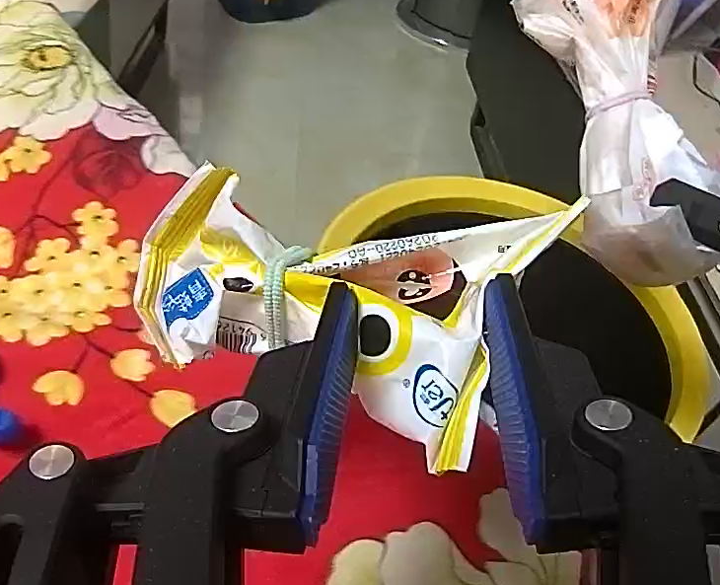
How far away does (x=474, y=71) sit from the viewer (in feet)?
4.125

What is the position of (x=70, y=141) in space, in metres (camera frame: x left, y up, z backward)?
(0.164, 0.077, -0.307)

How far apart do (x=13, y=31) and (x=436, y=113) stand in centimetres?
119.9

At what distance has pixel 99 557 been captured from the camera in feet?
0.226

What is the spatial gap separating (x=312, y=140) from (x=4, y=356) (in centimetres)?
114.8

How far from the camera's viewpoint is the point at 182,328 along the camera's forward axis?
14.5 cm

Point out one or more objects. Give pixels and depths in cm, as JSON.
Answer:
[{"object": "yellow-rimmed black bin", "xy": [677, 321], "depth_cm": 39.0}]

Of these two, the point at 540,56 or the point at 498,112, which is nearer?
the point at 540,56

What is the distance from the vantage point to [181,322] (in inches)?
5.69

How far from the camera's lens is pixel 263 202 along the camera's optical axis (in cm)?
116.3

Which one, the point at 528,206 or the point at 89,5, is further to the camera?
the point at 89,5

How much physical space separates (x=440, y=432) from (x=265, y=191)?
1105mm

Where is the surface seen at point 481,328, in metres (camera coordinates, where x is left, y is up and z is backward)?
(-0.025, -0.008, -0.126)

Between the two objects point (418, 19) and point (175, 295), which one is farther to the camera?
point (418, 19)

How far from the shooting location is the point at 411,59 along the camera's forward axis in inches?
63.71

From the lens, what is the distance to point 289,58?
1516 millimetres

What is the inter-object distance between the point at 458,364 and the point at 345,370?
3.1 cm

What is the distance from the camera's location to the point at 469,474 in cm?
23.2
